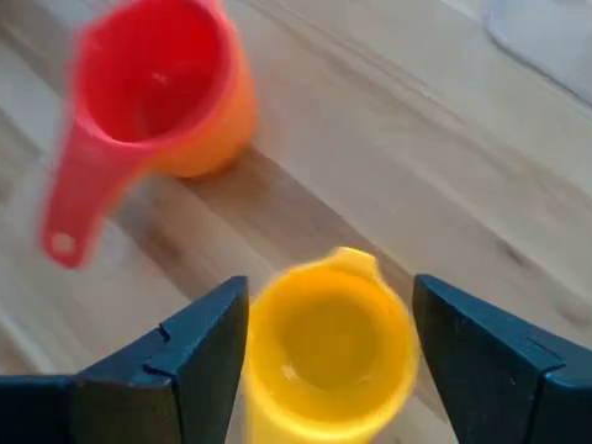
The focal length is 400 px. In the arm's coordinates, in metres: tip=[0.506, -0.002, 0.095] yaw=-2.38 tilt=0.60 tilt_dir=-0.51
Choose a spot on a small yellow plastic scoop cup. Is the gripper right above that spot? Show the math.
Small yellow plastic scoop cup: at (326, 348)
Where the gripper would land: (354, 299)
Gap right in the image ≈ -0.016 m
Gap up in the image ≈ -0.024 m
Image right, in the arm's axes = (cos(yaw), sin(yaw)) = (cos(-2.38), sin(-2.38)) = (-0.724, -0.690)
Image up, in the arm's axes = (-sin(yaw), cos(yaw)) = (0.690, -0.724)
Move = gap right * image right + gap up * image up = -0.016 * (-0.724, -0.690) + (-0.024) * (0.690, -0.724) = (-0.005, 0.028) m
New position = tip + move = (0.506, -0.002) + (-0.005, 0.028) = (0.501, 0.026) m
Length of the move = sqrt((-0.005)^2 + 0.028^2) = 0.028 m
Lined up (within 0.02 m)? 0.028 >= 0.02, so no
